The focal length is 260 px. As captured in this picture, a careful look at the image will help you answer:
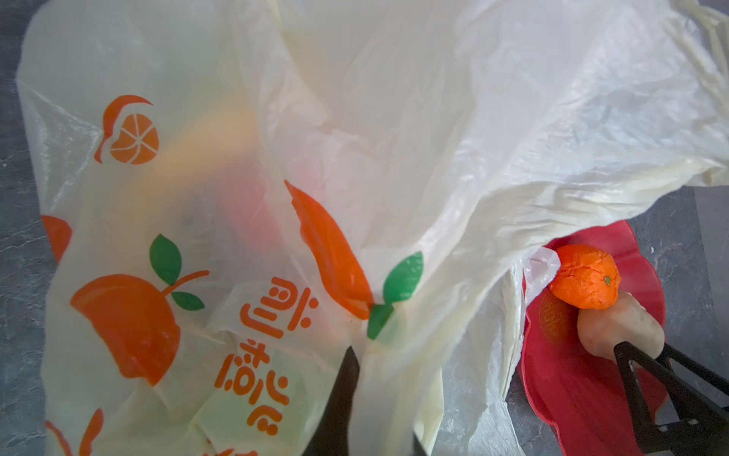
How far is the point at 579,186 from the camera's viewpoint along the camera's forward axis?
0.314 ft

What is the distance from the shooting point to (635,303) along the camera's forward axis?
284 millimetres

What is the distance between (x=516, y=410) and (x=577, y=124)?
0.307m

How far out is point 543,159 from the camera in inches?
3.43

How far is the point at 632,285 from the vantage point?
0.322 metres

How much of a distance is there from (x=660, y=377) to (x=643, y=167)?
0.252 metres

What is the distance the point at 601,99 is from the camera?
0.080 metres

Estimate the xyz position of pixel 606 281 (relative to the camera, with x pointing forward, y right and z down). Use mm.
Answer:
(276, 264, 65)

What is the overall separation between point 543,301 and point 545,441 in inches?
5.51

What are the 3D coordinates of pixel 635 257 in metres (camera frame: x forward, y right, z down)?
(0.315, 0.336, 0.046)

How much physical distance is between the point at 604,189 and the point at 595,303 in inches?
10.28

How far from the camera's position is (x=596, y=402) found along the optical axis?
0.284 metres

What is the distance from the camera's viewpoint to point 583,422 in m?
0.263

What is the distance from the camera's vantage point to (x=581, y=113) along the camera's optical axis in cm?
8.3

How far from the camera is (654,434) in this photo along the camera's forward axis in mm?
208

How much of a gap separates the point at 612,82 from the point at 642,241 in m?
0.514

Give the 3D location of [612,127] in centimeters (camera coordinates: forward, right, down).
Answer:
(8.3, 8.2, -2.8)
